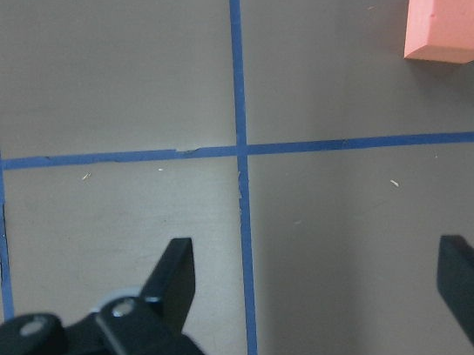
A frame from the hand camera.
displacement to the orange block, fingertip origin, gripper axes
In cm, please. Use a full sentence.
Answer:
The fingertips will meet the orange block after a gripper-frame move of 12.1 centimetres to the right, 11.8 centimetres up and 20.3 centimetres forward.
